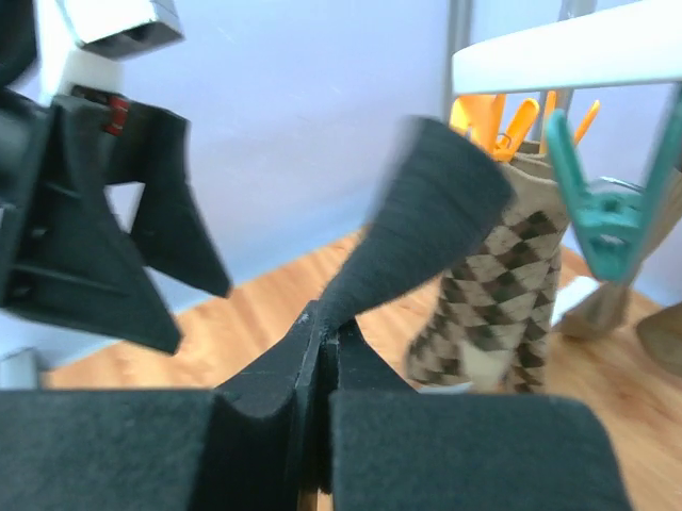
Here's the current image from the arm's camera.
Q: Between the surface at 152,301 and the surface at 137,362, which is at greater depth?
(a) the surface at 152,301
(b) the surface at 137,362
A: b
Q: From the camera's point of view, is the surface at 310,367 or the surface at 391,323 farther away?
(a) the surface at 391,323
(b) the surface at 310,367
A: a
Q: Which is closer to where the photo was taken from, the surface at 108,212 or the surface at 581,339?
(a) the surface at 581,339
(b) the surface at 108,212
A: b
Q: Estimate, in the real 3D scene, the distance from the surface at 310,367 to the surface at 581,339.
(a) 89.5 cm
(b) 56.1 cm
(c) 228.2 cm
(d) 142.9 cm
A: b
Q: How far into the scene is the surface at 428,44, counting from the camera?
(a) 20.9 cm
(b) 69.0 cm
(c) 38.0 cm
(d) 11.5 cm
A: b
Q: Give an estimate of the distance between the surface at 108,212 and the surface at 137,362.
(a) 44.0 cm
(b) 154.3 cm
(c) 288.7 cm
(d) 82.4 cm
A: a
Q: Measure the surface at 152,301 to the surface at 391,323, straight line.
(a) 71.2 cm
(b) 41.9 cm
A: b
